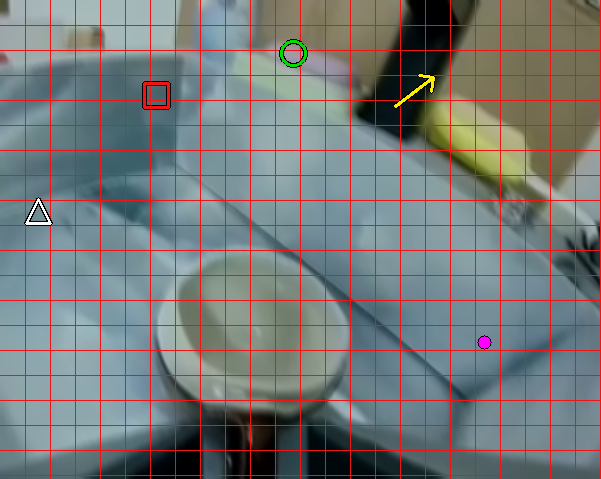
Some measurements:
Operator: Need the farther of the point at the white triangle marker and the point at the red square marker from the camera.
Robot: the point at the red square marker
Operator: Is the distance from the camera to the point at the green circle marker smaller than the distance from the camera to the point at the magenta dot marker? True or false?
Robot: false
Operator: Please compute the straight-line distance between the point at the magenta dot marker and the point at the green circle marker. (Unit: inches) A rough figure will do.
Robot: about 11 in
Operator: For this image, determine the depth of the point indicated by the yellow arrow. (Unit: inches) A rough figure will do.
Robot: about 8 in
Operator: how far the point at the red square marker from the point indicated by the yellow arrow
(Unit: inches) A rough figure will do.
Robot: about 10 in
